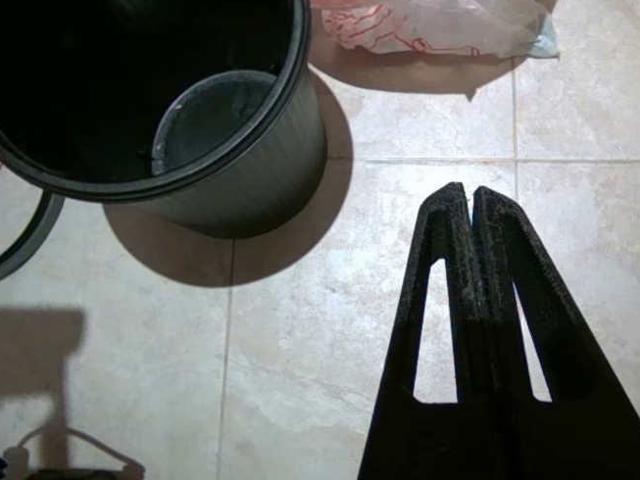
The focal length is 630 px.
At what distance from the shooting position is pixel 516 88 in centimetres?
68.6

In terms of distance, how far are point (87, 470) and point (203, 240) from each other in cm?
25.2

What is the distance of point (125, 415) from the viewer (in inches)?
27.37

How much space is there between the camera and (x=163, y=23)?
2.106 feet

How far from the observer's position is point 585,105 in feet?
2.194

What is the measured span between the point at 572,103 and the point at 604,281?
205mm

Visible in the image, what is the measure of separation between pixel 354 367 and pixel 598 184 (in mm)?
332

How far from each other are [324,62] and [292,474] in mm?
454

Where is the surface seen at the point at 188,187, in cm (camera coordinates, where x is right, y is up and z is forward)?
(-8.9, 3.6, 45.0)

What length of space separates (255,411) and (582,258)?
38.3 cm

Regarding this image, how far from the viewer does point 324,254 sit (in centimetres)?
69.2

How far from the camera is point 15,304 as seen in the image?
0.741m

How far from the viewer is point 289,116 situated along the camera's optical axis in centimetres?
49.4

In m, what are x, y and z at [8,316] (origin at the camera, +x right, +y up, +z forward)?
(-0.335, -0.083, 0.740)

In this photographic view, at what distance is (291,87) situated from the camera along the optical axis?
17.67 inches

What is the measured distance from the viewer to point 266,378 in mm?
677

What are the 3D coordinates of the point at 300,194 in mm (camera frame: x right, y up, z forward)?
(-19, 47, 655)

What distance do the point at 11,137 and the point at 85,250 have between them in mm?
258
